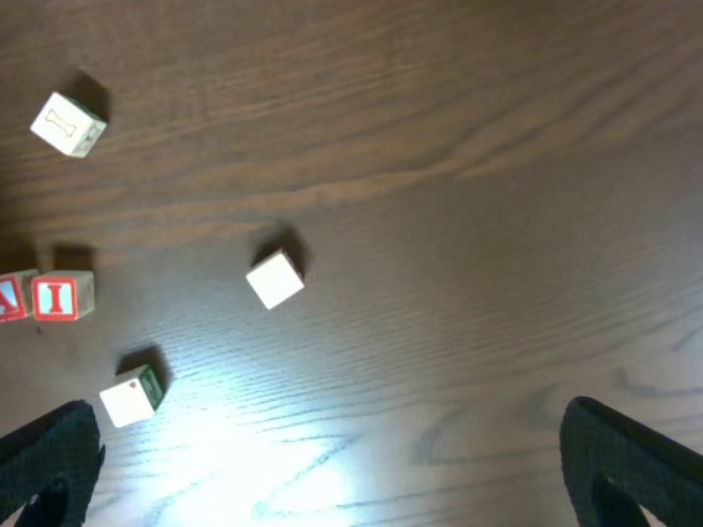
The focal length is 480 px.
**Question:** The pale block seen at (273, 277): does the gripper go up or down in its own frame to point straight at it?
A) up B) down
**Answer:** B)

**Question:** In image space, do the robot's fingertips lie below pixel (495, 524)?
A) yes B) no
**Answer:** B)

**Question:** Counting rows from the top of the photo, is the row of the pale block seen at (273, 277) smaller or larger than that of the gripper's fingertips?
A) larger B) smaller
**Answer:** B)

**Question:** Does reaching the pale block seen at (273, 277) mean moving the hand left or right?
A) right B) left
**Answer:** B)

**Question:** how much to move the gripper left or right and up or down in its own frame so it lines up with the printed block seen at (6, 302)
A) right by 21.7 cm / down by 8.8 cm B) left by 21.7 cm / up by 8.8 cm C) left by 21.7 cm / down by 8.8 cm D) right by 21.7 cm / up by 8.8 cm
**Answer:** C)

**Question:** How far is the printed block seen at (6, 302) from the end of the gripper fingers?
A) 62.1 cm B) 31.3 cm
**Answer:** B)

